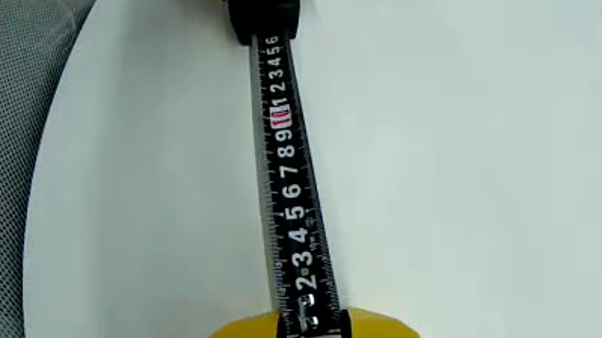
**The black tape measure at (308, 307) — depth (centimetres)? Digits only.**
11.5

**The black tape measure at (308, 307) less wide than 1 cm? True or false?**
false

